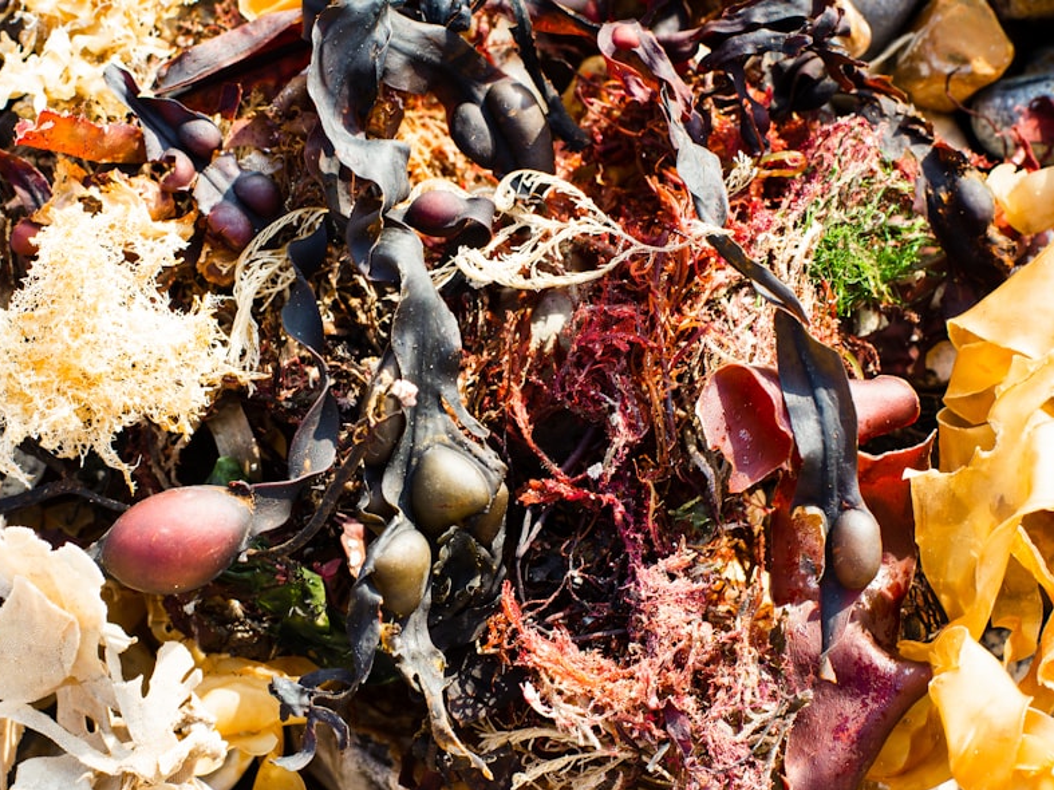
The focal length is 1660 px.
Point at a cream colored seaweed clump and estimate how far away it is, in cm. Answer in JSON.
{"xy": [97, 332], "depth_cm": 31.5}
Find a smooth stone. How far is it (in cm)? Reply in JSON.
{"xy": [1017, 110], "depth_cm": 37.7}
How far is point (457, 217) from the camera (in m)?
0.324
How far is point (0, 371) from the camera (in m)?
0.317
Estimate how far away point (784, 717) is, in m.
0.317
